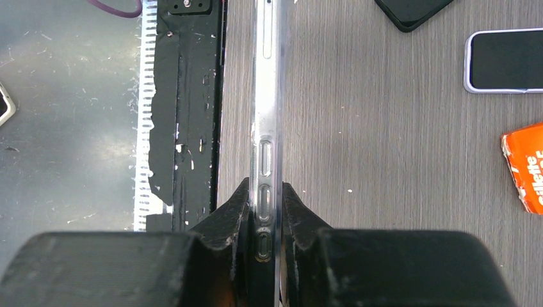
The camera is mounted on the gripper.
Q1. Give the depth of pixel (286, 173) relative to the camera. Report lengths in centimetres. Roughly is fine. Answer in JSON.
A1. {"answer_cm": 39}

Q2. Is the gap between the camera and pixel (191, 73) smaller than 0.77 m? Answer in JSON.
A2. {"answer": true}

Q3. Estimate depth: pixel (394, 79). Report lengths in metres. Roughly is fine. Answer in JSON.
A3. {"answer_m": 0.37}

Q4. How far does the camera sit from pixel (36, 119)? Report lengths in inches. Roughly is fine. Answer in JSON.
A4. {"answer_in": 19}

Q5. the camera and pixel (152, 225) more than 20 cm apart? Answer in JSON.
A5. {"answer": true}

